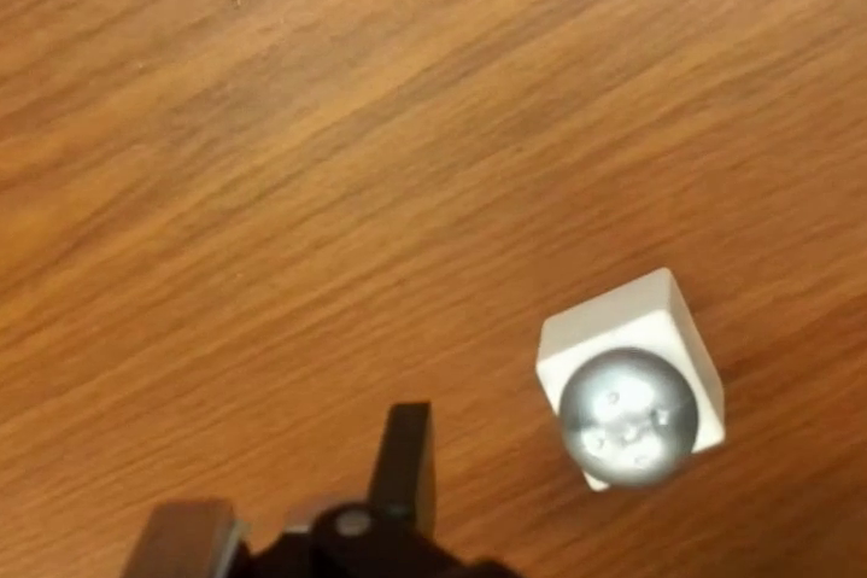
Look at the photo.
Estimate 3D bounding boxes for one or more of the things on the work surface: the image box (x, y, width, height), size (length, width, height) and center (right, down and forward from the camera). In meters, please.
- white block: [535, 268, 191, 185], [0.036, 0.035, 0.053], [0.048, 0.018, 0.210] m

